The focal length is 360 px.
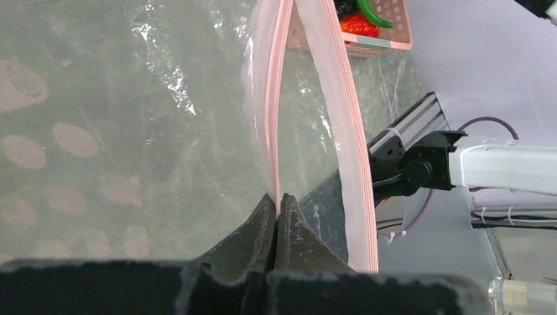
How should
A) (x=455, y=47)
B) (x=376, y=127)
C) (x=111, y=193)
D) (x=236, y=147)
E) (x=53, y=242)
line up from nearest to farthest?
1. (x=53, y=242)
2. (x=111, y=193)
3. (x=236, y=147)
4. (x=376, y=127)
5. (x=455, y=47)

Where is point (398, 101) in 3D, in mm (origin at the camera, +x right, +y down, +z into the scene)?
(225, -105, 668)

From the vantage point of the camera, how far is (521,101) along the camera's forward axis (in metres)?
0.640

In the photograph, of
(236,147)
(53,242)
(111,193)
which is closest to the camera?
(53,242)

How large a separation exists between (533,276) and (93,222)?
955 mm

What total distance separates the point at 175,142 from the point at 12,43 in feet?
0.533

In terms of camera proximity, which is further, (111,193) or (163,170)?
(163,170)

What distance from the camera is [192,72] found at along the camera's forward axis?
0.421 m

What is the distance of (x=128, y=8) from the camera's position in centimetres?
38.6

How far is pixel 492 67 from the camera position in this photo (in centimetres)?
64.7

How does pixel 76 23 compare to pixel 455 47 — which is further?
pixel 455 47

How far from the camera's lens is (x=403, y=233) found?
0.606 meters

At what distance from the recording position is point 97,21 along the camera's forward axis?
0.367 metres

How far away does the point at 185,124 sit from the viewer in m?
0.407

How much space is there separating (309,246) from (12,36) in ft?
1.167

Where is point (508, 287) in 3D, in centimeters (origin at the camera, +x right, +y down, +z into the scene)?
(52.0, 29.5, 78.2)

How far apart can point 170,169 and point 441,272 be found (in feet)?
1.824

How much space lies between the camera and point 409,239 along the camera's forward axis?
2.057 feet

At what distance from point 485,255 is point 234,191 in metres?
0.666

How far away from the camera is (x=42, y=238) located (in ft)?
1.032

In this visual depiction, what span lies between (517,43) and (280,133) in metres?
0.457

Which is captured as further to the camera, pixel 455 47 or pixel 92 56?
pixel 455 47

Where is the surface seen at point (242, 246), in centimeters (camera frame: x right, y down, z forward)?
(-0.9, 2.2, 8.9)
